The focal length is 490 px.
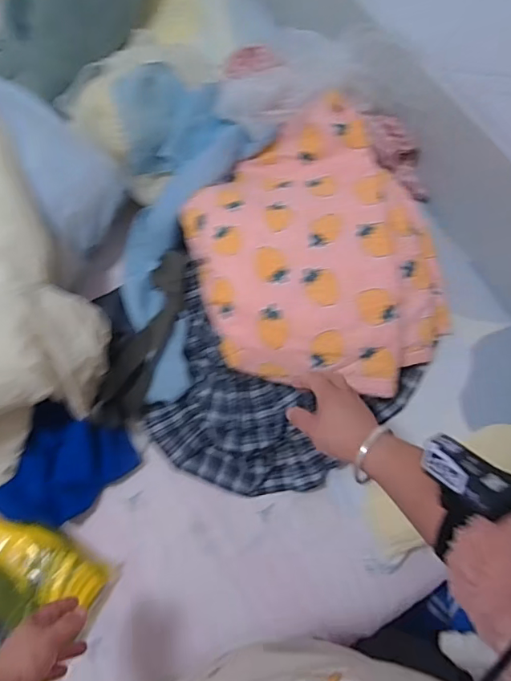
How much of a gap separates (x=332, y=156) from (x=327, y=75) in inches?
5.26

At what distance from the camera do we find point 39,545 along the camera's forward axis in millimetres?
689

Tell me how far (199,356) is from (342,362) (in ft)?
0.747

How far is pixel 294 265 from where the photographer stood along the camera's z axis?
0.705 m

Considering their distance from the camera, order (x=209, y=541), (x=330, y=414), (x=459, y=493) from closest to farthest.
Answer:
1. (x=459, y=493)
2. (x=330, y=414)
3. (x=209, y=541)

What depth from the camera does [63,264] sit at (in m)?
0.775

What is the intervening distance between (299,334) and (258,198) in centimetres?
22.5

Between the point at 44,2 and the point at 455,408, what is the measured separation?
945 mm

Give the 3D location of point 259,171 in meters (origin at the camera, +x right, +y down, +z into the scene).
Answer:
(0.000, -0.273, 0.795)

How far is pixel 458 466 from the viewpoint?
38.0 centimetres

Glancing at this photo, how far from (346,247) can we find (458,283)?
1.091 feet

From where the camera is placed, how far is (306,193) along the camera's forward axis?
74.9 centimetres

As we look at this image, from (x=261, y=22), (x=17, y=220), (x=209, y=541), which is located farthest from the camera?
(x=261, y=22)

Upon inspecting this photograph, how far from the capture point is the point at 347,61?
0.772 metres

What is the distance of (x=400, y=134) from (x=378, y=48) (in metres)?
0.137

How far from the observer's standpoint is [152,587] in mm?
733

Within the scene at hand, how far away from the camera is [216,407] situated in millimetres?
775

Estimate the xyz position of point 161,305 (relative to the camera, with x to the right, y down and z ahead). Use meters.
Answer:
(-0.164, -0.060, 0.811)

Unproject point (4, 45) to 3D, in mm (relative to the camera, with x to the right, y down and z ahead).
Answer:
(-482, -562, 889)

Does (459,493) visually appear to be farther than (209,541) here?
No

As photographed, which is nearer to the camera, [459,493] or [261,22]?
[459,493]

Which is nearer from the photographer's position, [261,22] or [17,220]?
[17,220]

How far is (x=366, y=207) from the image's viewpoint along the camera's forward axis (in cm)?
72.3
